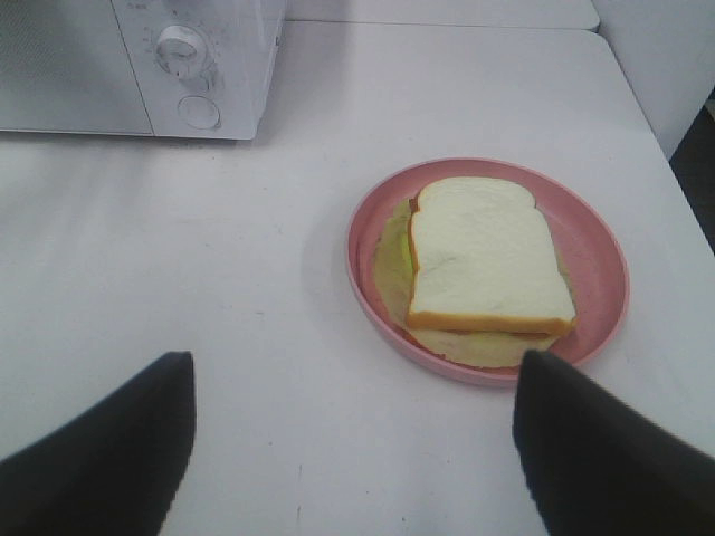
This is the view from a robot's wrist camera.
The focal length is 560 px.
The camera is separated from the pink plate by 0.456 m.
For the round button at (197, 111), the width is 0.036 m.
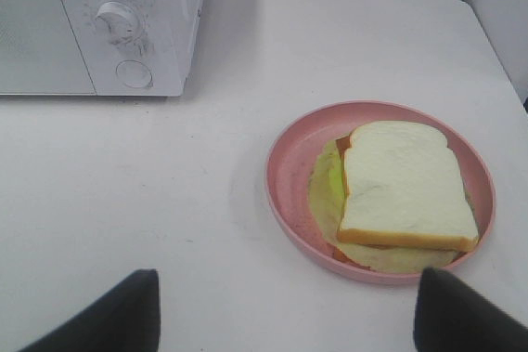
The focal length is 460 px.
The camera is separated from the pink plate by 0.470 m.
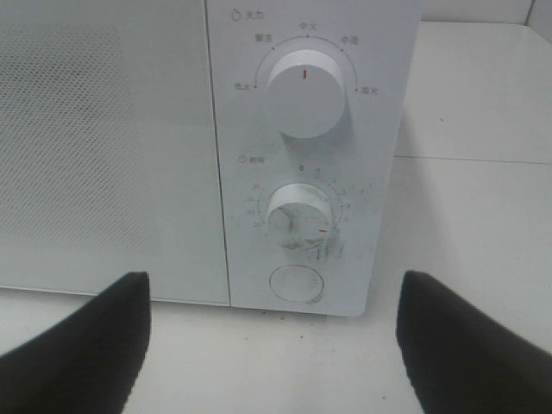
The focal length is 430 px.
The camera is separated from the white microwave by 0.232 m.
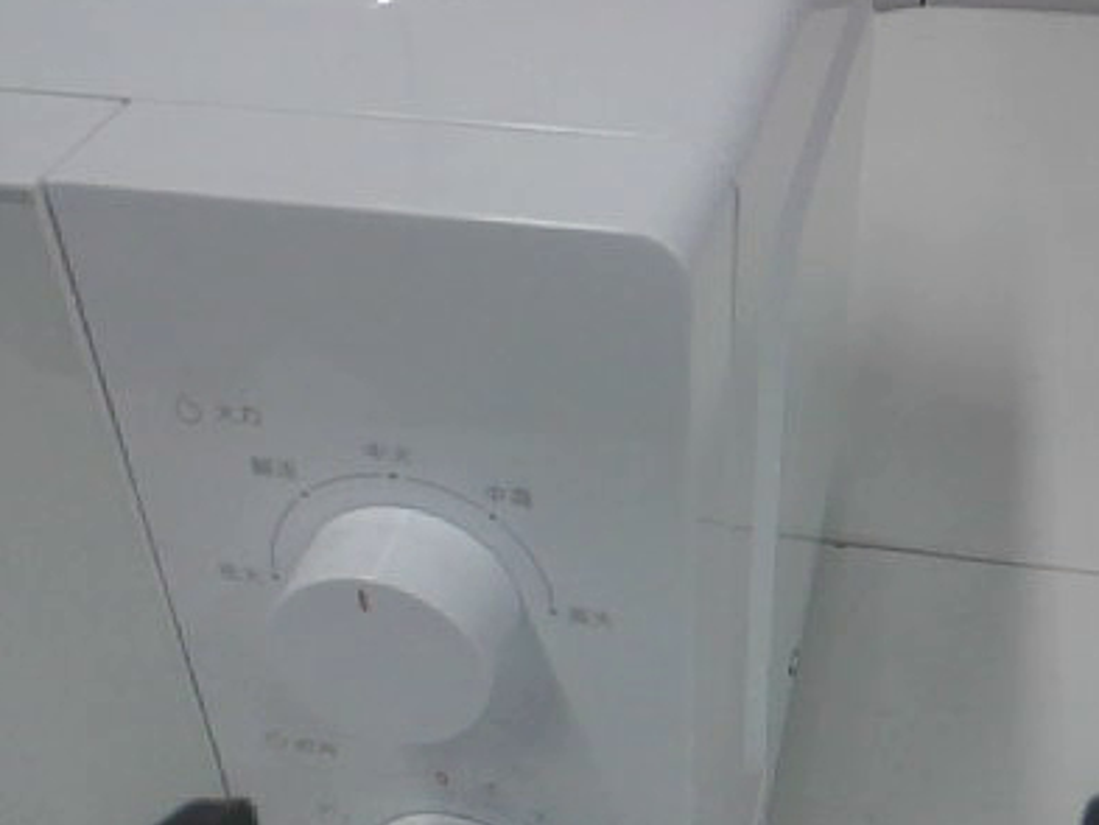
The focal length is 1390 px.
The camera is separated from the round button at (398, 611) by 0.210 m.
